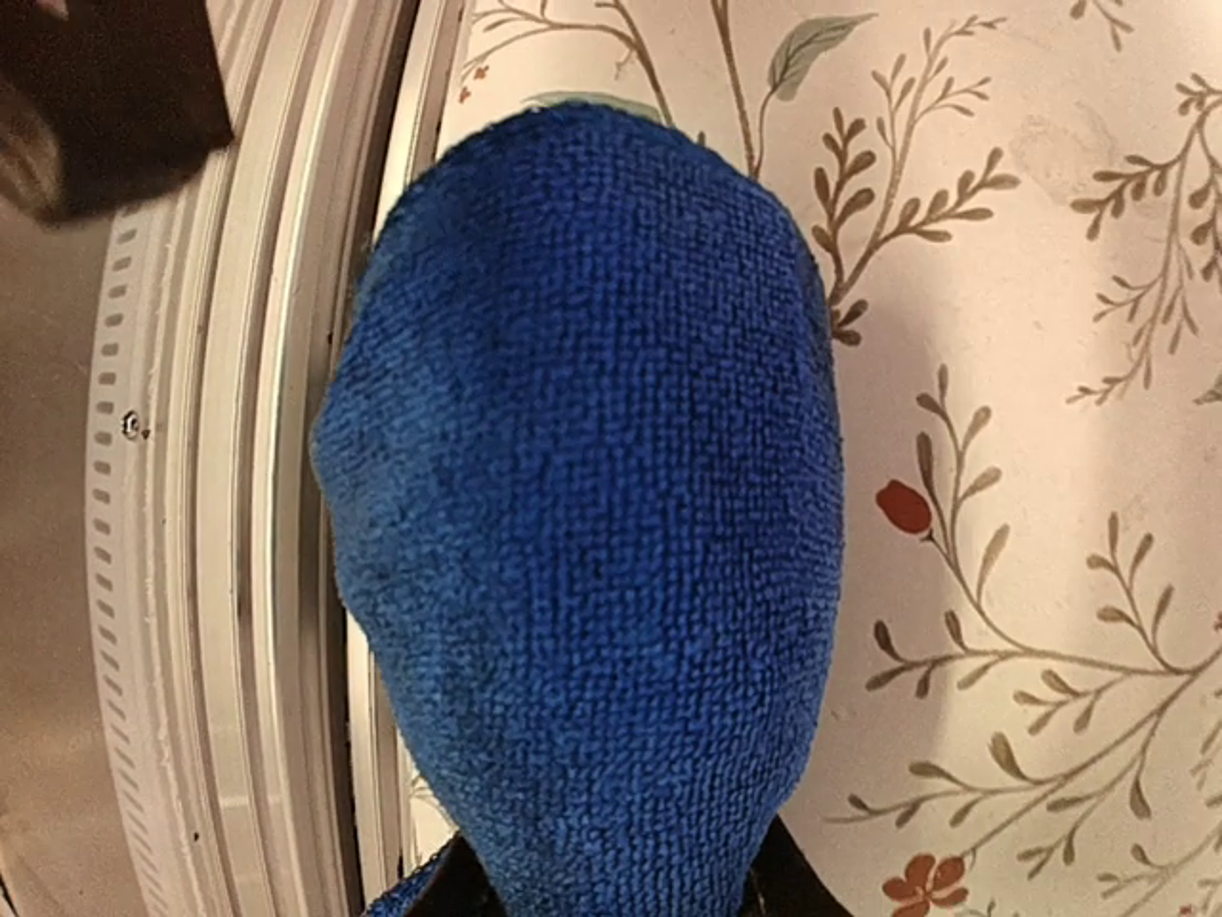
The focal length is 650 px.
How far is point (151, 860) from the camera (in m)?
0.195
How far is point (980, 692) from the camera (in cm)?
9.8
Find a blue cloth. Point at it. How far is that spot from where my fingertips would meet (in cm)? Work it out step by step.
Where the fingertips would meet: pixel (623, 786), depth ≈ 9.3 cm
Blue cloth: pixel (579, 430), depth ≈ 5.3 cm
Ahead = object depth - fingertip depth = 5.3 - 9.3 = -4.0 cm
Right of the fingertips ≈ -0.4 cm
Down from the fingertips ≈ -5.4 cm
Total distance = √(ahead² + right² + down²) = √((-4.0)² + (-0.4)² + (-5.4)²) = 6.7 cm
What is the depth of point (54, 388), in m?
0.216
